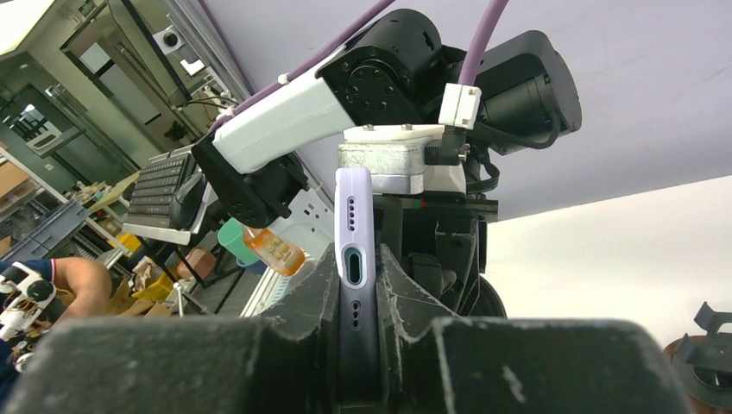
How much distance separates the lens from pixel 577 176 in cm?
67.6

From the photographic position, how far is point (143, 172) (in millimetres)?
849

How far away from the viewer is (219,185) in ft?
1.384

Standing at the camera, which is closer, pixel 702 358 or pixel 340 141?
pixel 702 358

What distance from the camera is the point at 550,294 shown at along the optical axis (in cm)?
55.9

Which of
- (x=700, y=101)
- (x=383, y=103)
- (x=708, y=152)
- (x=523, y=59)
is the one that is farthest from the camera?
(x=708, y=152)

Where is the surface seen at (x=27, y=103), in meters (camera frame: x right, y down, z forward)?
(-3.721, -1.165, 4.090)

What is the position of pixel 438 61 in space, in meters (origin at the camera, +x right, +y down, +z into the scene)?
(0.055, -0.107, 0.272)

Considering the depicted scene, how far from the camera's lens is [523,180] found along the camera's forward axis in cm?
71.1

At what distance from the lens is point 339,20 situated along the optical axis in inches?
23.38

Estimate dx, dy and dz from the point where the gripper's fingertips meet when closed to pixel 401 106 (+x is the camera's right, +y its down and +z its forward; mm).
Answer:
(27, -86, 103)

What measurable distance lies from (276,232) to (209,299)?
2.684m

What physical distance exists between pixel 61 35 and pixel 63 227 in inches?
106.82

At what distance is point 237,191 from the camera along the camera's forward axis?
16.43 inches

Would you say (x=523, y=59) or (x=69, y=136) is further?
(x=69, y=136)

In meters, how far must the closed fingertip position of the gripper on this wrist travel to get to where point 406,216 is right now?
0.076

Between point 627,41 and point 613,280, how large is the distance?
0.336 meters

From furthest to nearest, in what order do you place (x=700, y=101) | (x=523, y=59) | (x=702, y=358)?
(x=700, y=101)
(x=702, y=358)
(x=523, y=59)

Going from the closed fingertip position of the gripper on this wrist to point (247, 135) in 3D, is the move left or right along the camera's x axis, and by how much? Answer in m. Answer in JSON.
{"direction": "left", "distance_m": 0.113}

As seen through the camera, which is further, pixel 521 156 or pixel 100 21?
pixel 100 21

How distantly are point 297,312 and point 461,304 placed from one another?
0.600 feet

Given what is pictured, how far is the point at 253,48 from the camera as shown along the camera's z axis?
2.198 ft

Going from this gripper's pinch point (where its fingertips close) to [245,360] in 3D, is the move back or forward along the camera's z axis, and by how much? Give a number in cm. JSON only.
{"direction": "back", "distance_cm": 11.6}

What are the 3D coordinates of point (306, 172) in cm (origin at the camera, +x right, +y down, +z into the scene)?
(-12.9, -8.1, 83.0)

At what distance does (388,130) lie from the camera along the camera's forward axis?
0.177 meters

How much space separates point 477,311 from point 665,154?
571 millimetres

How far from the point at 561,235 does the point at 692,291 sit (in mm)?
191
